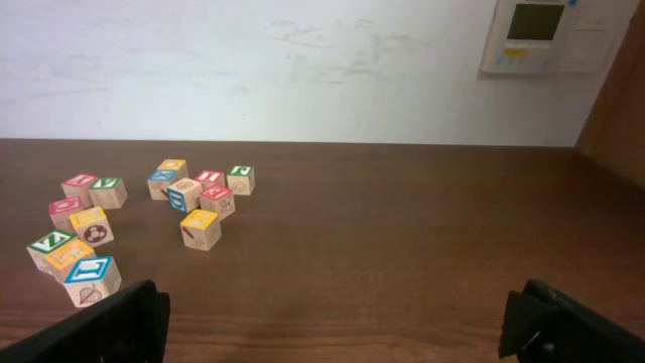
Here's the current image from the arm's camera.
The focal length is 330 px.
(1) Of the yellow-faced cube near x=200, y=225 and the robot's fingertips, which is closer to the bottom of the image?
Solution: The robot's fingertips.
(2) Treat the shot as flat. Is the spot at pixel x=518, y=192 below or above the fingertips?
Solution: Above.
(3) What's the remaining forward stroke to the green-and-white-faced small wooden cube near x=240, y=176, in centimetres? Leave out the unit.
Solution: 34
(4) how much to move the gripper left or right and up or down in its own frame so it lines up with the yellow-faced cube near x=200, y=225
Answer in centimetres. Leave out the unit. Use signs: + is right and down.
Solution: -13, 12
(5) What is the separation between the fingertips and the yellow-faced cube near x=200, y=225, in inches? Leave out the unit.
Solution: 11
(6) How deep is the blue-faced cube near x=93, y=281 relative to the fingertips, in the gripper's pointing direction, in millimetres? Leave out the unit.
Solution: 143
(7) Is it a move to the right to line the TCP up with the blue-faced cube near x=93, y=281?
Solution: Nope.
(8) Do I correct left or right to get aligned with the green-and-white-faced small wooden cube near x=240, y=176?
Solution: left
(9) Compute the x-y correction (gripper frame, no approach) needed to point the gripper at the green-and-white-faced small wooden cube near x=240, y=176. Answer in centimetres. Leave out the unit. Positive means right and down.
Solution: -11, 11
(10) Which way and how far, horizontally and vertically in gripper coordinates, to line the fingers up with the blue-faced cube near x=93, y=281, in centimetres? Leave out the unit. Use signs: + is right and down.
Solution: -19, 12
